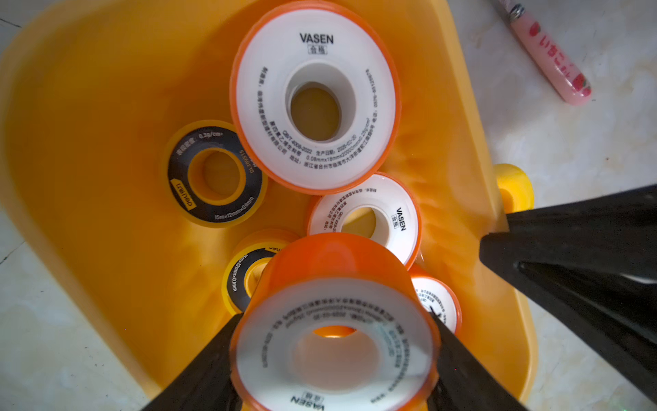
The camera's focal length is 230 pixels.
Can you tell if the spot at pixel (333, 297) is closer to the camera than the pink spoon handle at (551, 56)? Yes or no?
yes
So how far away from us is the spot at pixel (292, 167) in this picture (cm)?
Roughly 9.5 centimetres from the viewpoint.
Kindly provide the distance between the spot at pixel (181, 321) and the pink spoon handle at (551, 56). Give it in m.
Straight line: 0.267 metres.
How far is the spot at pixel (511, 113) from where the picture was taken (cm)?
Roughly 16.1 centimetres from the viewpoint.
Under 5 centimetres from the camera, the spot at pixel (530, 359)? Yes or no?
no
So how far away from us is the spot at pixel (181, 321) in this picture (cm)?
It's 10.6 centimetres away.
